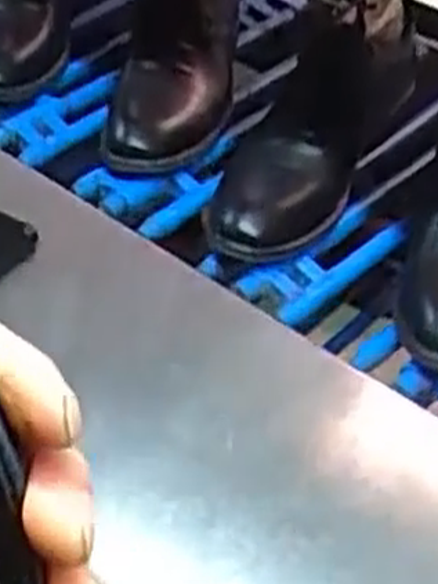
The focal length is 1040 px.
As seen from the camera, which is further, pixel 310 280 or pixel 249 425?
pixel 310 280

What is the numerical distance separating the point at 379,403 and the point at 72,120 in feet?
1.441

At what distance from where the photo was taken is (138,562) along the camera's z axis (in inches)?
22.03

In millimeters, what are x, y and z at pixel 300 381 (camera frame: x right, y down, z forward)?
(51, 56, 651)

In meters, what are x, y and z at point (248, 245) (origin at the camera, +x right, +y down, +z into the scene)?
(0.021, -0.034, 0.792)

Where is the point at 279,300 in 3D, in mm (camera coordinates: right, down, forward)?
(46, 7, 805)

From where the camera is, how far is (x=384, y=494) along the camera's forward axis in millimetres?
603

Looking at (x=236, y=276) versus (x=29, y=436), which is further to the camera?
(x=236, y=276)

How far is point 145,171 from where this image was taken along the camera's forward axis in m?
0.853

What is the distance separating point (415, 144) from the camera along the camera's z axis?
0.966 meters

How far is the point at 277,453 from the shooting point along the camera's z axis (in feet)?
2.010

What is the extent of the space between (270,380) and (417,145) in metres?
0.389

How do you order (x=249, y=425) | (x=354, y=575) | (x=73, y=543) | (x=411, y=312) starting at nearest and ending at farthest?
(x=73, y=543) < (x=354, y=575) < (x=249, y=425) < (x=411, y=312)

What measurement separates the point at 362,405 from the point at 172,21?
492 mm

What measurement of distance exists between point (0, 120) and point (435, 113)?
0.409m

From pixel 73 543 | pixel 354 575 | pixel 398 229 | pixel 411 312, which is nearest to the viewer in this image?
pixel 73 543

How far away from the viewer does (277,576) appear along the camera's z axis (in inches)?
22.28

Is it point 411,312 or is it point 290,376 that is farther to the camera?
point 411,312

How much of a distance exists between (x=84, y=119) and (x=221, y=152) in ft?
0.410

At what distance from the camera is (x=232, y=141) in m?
0.955

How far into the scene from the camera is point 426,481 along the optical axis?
60.9 centimetres

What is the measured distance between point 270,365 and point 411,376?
4.35 inches

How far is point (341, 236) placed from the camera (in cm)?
84.8
